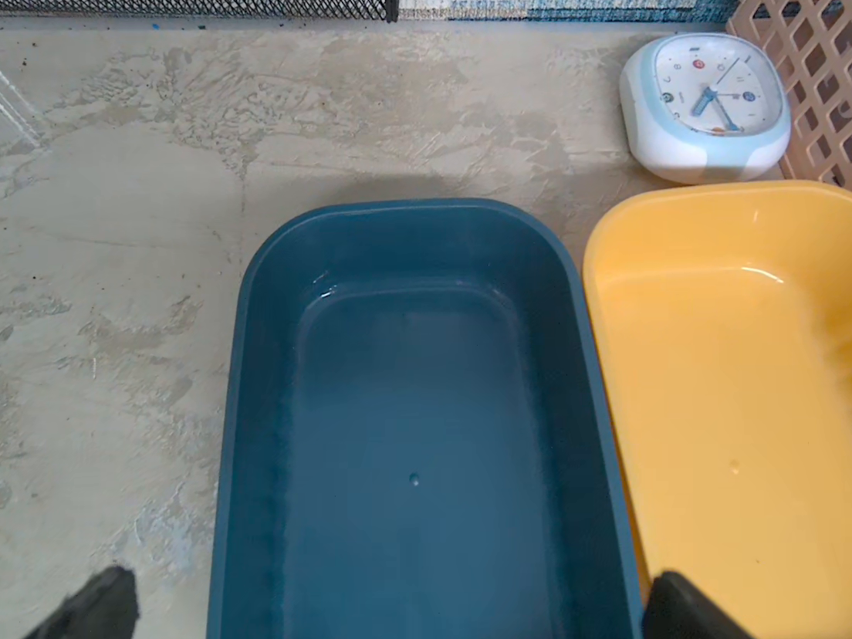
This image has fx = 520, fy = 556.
(1) Would pulling the yellow box seen at [840, 489] to the left bring it closer to the centre of the photo?
Solution: Yes
(2) Does the right half of the photo contain less or more of the yellow box seen at [840, 489] than the left half?
Solution: More
